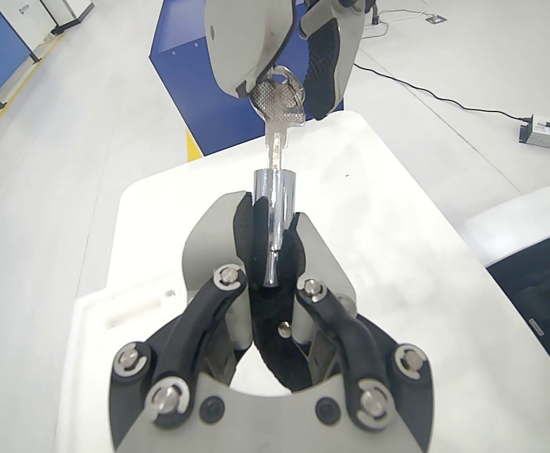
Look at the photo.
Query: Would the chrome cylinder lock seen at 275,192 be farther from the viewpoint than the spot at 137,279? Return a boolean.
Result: False
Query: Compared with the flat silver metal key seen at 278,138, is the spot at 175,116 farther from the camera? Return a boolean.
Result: True
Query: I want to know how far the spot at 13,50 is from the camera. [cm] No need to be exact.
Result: The camera is 339 cm from the spot at 13,50.
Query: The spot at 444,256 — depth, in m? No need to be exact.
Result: Looks like 0.39 m.
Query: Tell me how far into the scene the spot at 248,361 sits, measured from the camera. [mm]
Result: Roughly 371 mm from the viewpoint.
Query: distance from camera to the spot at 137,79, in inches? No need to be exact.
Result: Around 98 in.
